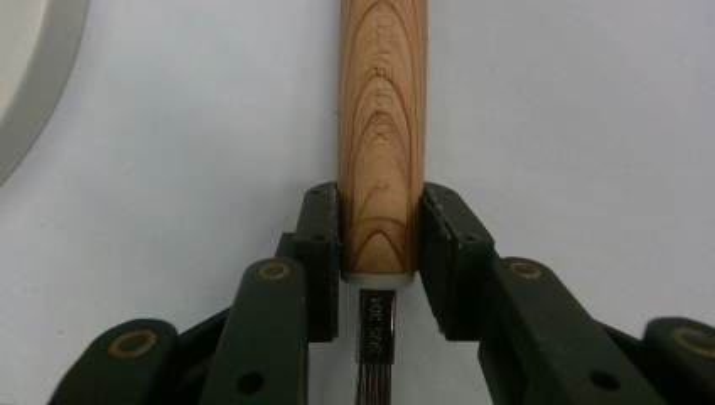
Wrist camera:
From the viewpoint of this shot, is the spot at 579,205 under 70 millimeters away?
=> Nope
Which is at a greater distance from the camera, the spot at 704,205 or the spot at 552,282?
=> The spot at 704,205
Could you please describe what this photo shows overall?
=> A dark two-fingered gripper is holding a utensil by its wood-patterned handle, just above a pale band at the handle's end. Below the band is a dark metallic part marked "SUS 304". The background is a plain, pale surface, with part of a light-coloured curved object at the upper left.
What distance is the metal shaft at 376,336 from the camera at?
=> 85 millimeters
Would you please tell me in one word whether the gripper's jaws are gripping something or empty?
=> Gripping
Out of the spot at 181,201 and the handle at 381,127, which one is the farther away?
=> The spot at 181,201
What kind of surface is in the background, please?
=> It is a plain, whitish, smooth-looking surface.
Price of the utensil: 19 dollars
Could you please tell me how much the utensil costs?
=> 19 dollars
